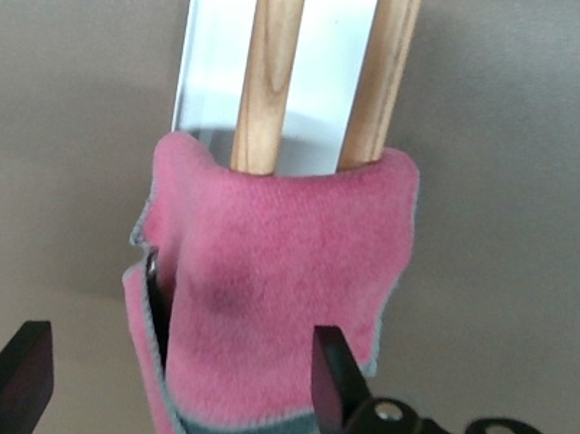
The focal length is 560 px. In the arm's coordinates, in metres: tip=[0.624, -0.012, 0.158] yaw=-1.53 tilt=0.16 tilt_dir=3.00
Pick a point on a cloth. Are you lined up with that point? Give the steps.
Cloth: pixel (256, 261)
Spot straight below the gripper: (188, 312)
Error right in the image ≈ 0.023 m
Error up in the image ≈ 0.021 m
Image right, in the arm's axes = (cos(yaw), sin(yaw)) = (cos(-1.53), sin(-1.53)) = (0.041, -0.999)
Image up, in the arm's axes = (-sin(yaw), cos(yaw)) = (0.999, 0.041)
Move = error right × image right + error up × image up = 0.023 × (0.041, -0.999) + 0.021 × (0.999, 0.041) = (0.022, -0.022) m
Goal = tip + move = (0.624, -0.012) + (0.022, -0.022) = (0.646, -0.034) m
Distance to move = √(0.022² + (-0.022)²) = 0.031 m
Lined up (within 0.02 m)? 0.031 ≥ 0.02, so no
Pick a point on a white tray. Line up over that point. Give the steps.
White tray: pixel (338, 5)
Spot straight below the gripper: (188, 312)
Error right in the image ≈ 0.070 m
Error up in the image ≈ 0.103 m
Image right, in the arm's axes = (cos(yaw), sin(yaw)) = (cos(-1.53), sin(-1.53)) = (0.041, -0.999)
Image up, in the arm's axes = (-sin(yaw), cos(yaw)) = (0.999, 0.041)
Move = error right × image right + error up × image up = 0.070 × (0.041, -0.999) + 0.103 × (0.999, 0.041) = (0.106, -0.066) m
Goal = tip + move = (0.624, -0.012) + (0.106, -0.066) = (0.730, -0.078) m
Distance to move = √(0.106² + (-0.066)²) = 0.125 m
Lined up to begin with (within 0.02 m)? 0.125 ≥ 0.02, so no
